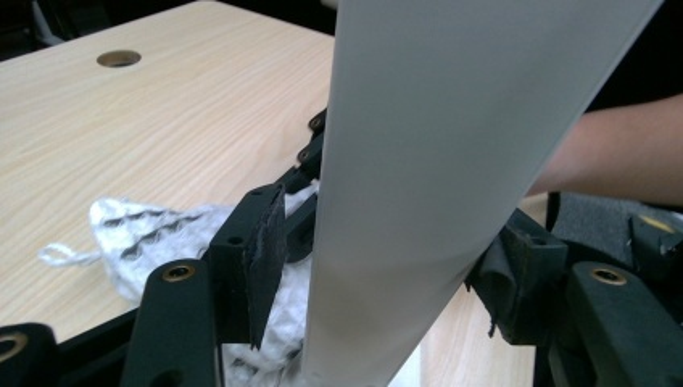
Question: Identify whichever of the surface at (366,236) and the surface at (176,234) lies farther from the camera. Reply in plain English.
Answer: The surface at (176,234).

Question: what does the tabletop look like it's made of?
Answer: Light wood or wood-look laminate

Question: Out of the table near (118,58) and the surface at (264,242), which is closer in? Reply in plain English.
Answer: Looks like the surface at (264,242).

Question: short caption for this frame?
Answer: Gripper around a pale, smooth object

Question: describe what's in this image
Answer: A black two-jaw gripper is around a large, smooth grey-white object above a light wood-look table, with a white textured cloth behind it and a person's bare arm at the right.

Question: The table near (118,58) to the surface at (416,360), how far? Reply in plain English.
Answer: Close to 476 millimetres.

